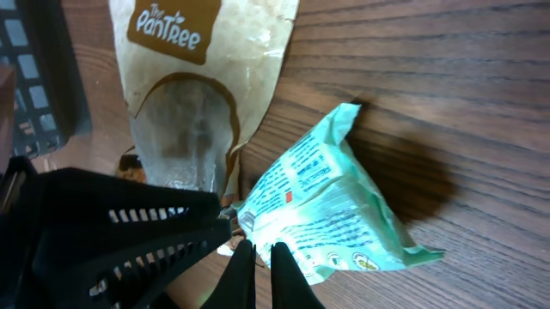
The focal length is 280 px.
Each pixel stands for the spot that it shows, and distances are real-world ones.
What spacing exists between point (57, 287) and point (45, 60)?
348mm

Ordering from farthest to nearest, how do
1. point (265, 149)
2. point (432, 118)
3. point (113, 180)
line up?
1. point (265, 149)
2. point (113, 180)
3. point (432, 118)

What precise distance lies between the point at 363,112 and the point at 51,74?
1.280 ft

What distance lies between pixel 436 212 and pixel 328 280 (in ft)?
0.306

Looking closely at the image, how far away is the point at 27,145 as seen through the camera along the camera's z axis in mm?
363

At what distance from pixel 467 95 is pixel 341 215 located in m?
0.068

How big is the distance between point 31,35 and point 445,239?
0.440m

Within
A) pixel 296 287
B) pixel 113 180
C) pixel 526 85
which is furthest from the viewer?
pixel 113 180

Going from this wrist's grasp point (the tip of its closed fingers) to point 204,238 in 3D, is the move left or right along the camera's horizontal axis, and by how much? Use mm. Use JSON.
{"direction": "left", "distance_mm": 34}

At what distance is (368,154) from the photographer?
14.1 centimetres

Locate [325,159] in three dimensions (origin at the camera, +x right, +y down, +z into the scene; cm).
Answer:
(2.3, 0.3, 12.0)

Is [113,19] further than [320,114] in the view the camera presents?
Yes

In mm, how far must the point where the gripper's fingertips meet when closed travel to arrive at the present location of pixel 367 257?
47

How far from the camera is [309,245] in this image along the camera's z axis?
145 mm

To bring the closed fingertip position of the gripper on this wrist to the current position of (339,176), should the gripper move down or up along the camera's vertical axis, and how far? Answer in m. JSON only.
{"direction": "up", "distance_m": 0.025}

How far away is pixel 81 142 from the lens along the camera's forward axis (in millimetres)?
480

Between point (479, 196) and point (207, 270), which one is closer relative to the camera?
point (479, 196)

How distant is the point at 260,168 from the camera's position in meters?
0.198

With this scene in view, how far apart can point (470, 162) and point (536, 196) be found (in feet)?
0.077

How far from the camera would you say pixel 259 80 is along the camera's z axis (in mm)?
161

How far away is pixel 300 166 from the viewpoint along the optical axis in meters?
0.132

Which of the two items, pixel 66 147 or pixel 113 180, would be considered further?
pixel 66 147

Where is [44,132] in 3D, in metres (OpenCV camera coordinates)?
(-0.303, -0.028, 0.366)

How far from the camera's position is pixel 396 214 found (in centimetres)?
14.1

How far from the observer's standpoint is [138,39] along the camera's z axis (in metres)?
0.181

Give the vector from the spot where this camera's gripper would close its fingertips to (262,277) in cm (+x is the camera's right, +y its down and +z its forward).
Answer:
(-0.9, 7.4, 14.8)

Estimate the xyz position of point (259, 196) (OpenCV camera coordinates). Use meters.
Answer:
(-0.008, 0.025, 0.160)
